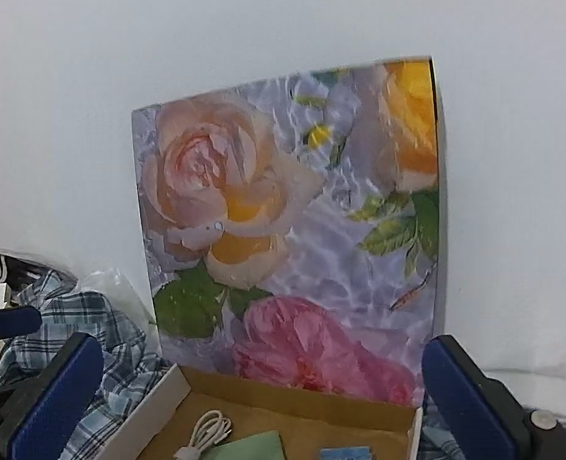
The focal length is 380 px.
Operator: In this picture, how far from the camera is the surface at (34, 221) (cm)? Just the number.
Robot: 56.5
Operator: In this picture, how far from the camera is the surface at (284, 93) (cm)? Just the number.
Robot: 28.1
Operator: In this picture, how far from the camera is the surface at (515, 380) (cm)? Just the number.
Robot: 31.2
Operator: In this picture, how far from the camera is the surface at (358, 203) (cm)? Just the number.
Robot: 27.2
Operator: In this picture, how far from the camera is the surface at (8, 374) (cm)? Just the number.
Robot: 34.6
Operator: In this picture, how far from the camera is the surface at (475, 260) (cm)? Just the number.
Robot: 30.2
